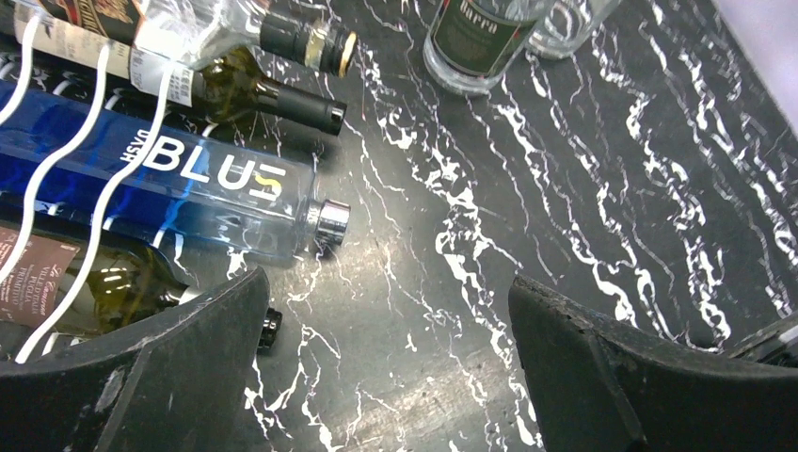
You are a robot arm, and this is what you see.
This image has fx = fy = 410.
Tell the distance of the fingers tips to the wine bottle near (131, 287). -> 209 mm
